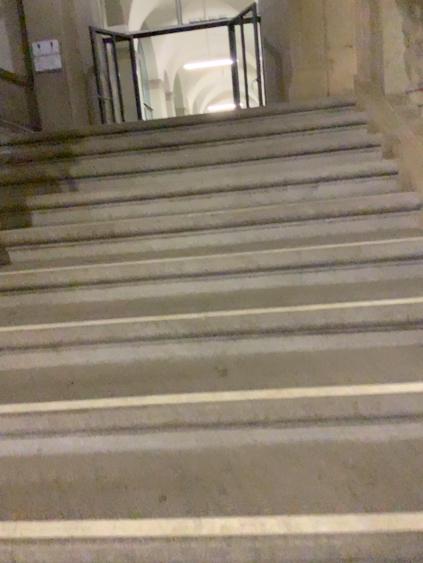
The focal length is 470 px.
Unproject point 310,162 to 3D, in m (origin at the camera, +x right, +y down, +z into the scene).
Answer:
(0.54, -0.61, 2.50)

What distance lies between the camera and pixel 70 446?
4.52 ft

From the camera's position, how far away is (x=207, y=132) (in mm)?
3014

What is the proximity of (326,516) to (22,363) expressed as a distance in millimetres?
1127

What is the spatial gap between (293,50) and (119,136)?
1.43 metres

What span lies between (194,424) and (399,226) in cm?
125

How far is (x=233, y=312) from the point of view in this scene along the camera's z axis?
1.63 m

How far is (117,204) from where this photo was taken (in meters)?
2.39

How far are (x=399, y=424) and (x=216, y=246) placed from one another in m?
1.03

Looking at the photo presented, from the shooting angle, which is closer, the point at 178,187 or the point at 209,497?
the point at 209,497

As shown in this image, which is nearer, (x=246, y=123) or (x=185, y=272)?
(x=185, y=272)

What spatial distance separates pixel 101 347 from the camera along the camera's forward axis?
1.65 metres

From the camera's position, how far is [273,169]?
2484 mm

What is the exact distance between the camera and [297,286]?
5.76 ft

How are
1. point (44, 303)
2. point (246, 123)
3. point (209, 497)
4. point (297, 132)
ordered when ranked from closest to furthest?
point (209, 497) → point (44, 303) → point (297, 132) → point (246, 123)

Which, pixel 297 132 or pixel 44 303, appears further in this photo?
pixel 297 132

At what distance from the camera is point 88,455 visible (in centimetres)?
135

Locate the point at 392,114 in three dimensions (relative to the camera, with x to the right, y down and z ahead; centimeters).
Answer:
(98, -87, 253)

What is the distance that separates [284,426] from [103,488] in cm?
51

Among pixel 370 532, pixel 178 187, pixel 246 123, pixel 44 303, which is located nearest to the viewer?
pixel 370 532

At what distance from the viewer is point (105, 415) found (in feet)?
4.48

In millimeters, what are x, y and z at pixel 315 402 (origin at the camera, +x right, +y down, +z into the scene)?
(288, 351, 1284)

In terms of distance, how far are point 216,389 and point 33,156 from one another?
8.36 feet
